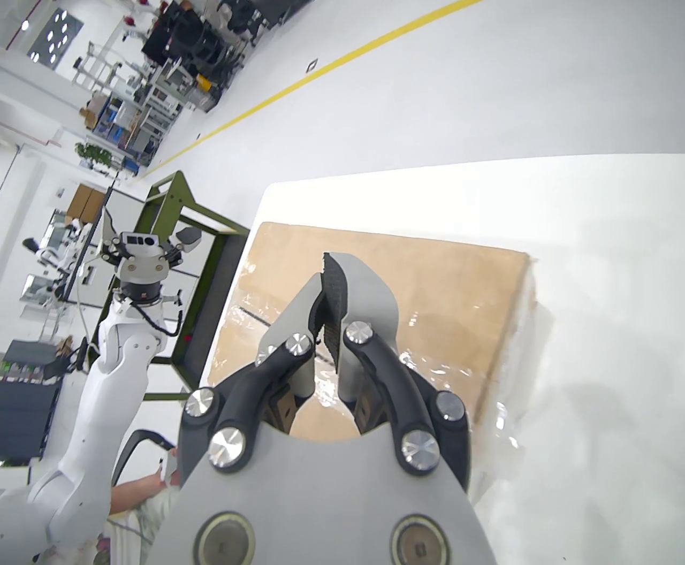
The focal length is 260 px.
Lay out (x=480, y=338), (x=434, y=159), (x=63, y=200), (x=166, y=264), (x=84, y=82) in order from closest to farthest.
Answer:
(x=480, y=338)
(x=166, y=264)
(x=434, y=159)
(x=63, y=200)
(x=84, y=82)

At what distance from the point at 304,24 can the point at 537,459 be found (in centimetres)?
381.0

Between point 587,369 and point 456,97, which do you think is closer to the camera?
point 587,369

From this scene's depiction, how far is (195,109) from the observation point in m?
4.279

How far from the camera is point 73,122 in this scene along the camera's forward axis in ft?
14.510

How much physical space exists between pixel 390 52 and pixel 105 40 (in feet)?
19.998

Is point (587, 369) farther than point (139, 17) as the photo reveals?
No

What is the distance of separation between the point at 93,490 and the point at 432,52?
2.047 meters

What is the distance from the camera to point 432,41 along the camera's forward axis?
1.337m

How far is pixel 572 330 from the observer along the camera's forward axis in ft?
0.785

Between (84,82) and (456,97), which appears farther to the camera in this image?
(84,82)

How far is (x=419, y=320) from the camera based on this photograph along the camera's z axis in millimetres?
179

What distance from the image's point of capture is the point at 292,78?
236.5 cm

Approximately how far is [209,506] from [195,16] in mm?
4816

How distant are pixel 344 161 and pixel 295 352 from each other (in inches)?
62.52

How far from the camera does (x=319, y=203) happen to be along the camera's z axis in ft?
1.781

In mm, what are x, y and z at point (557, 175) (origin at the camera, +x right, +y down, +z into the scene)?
(265, -113, 279)

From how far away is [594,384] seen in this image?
0.713 ft

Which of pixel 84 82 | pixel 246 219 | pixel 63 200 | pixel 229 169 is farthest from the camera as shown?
pixel 84 82

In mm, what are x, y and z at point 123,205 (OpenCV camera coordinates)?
(-1162, -372, 1393)

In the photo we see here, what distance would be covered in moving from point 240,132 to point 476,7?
2.386m

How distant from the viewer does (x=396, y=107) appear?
4.484 ft

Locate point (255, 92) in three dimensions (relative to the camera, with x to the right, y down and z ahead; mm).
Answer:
(-875, -2069, 2866)
